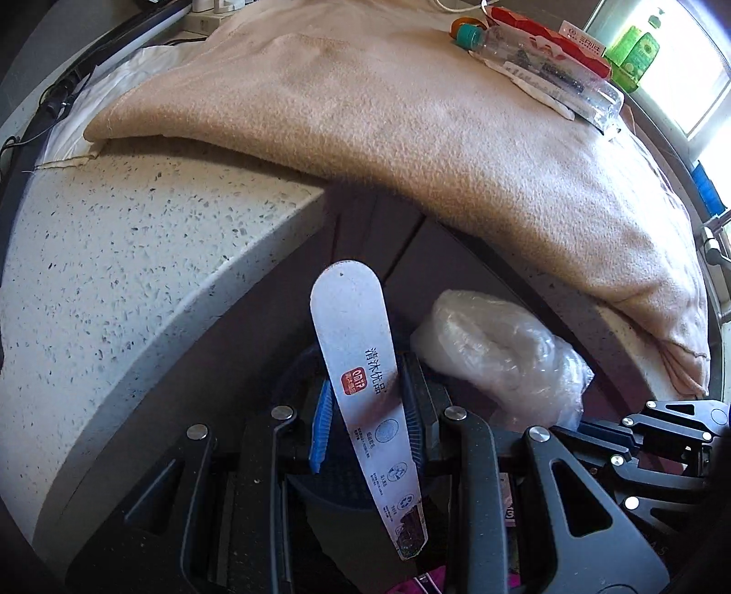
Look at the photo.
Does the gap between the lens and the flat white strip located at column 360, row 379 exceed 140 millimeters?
No.

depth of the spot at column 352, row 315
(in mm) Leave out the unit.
98

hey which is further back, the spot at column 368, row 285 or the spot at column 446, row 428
spot at column 368, row 285

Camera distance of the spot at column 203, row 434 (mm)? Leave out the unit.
62

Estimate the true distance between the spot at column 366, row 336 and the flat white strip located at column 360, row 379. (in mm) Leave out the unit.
16

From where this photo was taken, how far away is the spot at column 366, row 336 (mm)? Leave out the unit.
100

